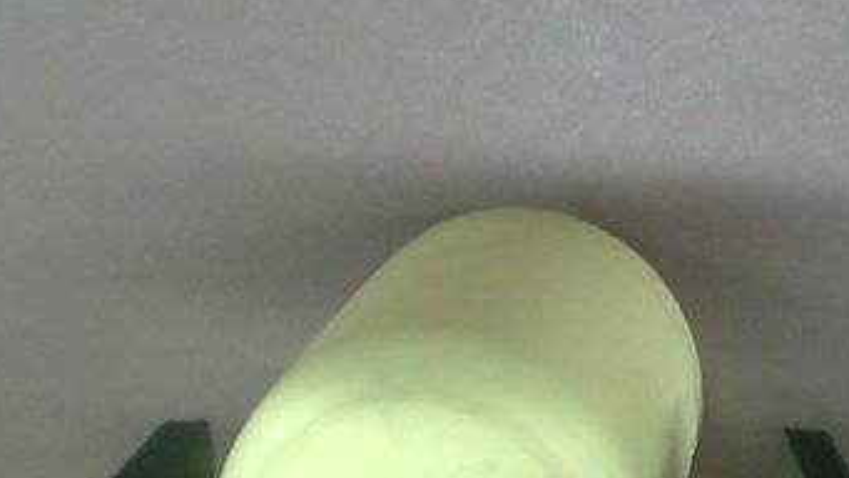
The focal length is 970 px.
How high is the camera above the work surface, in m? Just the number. 0.199
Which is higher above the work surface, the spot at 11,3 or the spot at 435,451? spot at 435,451
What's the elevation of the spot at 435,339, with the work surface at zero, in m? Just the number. 0.080
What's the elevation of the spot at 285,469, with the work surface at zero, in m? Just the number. 0.084
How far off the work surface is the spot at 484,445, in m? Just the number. 0.085
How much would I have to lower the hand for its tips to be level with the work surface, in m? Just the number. 0.035
